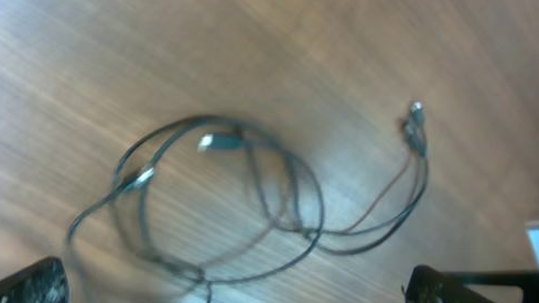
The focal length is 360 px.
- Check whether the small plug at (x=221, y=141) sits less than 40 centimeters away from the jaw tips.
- Yes
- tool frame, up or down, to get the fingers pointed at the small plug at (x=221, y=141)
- Down
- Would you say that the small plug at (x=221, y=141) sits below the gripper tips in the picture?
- No
